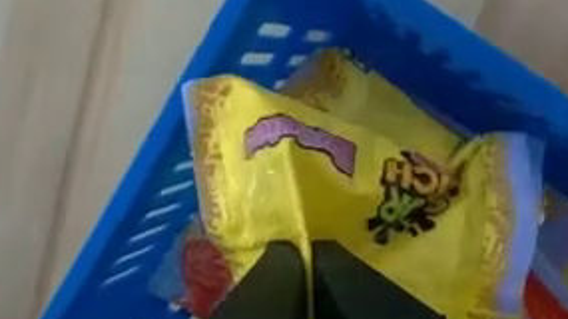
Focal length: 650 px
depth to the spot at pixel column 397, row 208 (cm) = 11.6
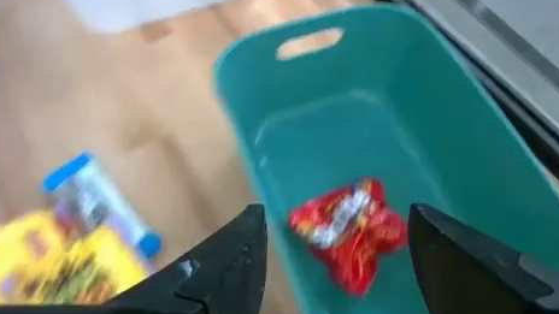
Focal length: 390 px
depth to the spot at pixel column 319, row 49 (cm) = 27.4
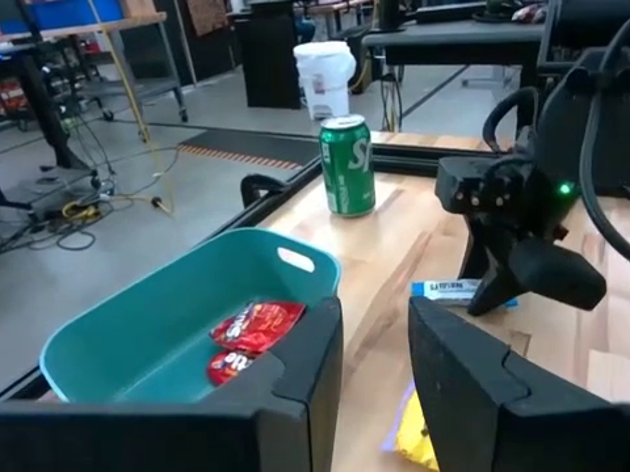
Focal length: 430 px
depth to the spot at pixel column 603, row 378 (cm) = 30.5
